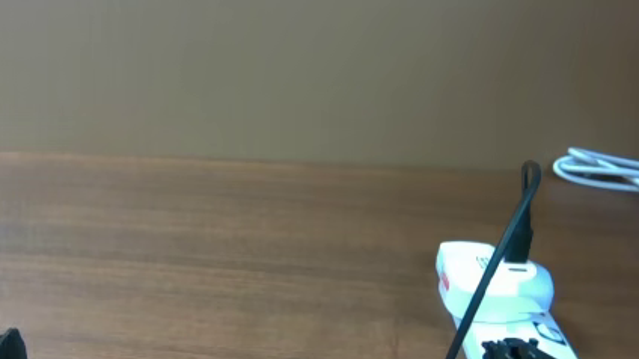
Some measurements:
> what depth is pixel (421, 133) at
(Unit: cm)
Approximately 63.2 centimetres
> Okay, how far behind pixel (82, 322) does pixel (342, 125) sit? (Unit: cm)
Approximately 27.6 centimetres
> So which is further, pixel (6, 208) or pixel (137, 157)?
Pixel (137, 157)
> What is the depth value of pixel (89, 168)? (Unit: cm)
Approximately 59.0 centimetres
